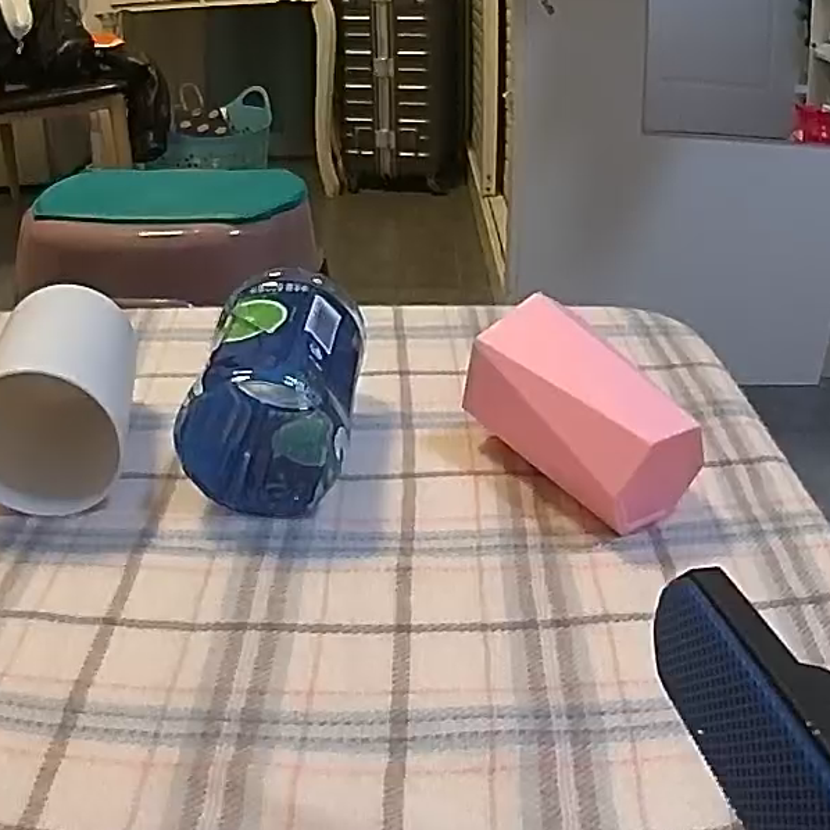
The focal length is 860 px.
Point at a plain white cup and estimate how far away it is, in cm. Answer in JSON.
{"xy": [45, 411], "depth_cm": 33.8}
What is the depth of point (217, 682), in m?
0.264
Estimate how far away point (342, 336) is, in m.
0.374
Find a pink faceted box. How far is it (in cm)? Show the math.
Location: (554, 392)
Endpoints: (536, 468), (627, 361)
Apparent size = √((627 - 536)² + (468 - 361)²) = 140 px
Actual size ≈ 5.7 cm
Depth = focal length × actual size / apparent size = 860 × 5.7 / 140 = 35.0 cm
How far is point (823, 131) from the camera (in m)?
1.274
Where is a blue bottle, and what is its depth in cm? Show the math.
Location: (261, 429)
Endpoints: (200, 376), (351, 408)
Apparent size = √((351 - 200)² + (408 - 376)²) = 154 px
Actual size ≈ 6.1 cm
Depth = focal length × actual size / apparent size = 860 × 6.1 / 154 = 34.1 cm
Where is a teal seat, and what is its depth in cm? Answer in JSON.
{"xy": [122, 197], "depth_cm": 94.1}
